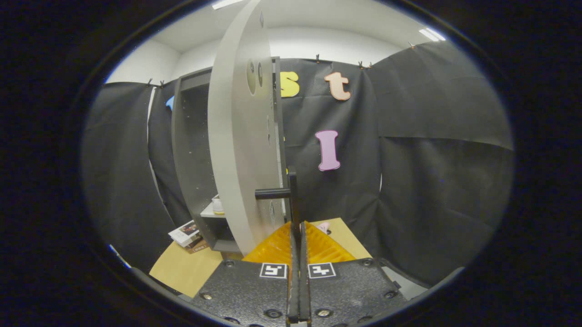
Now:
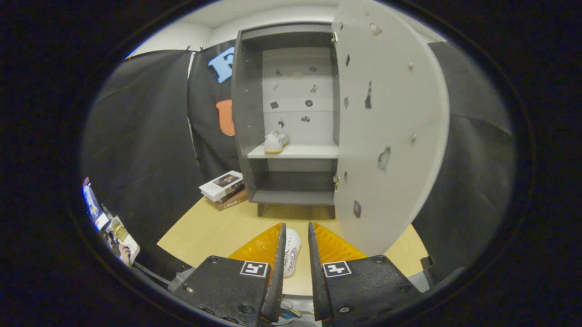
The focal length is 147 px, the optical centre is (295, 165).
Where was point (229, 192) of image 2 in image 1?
[195, 239]
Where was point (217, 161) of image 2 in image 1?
[183, 207]
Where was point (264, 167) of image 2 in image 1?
[220, 222]
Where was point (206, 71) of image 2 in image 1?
[164, 112]
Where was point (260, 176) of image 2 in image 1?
[217, 229]
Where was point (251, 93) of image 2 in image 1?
[196, 148]
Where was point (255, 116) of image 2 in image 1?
[202, 173]
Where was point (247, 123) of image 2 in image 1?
[193, 184]
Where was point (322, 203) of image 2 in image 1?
hidden
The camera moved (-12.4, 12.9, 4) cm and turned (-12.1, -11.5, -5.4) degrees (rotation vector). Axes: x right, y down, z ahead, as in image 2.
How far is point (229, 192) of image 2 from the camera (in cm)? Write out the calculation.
In image 1: (195, 239)
Lens distortion: too large to triangulate
Depth by eye: about 69.6 cm
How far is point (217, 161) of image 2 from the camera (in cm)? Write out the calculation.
In image 1: (183, 207)
Lens distortion: too large to triangulate
Depth by eye: about 101.2 cm
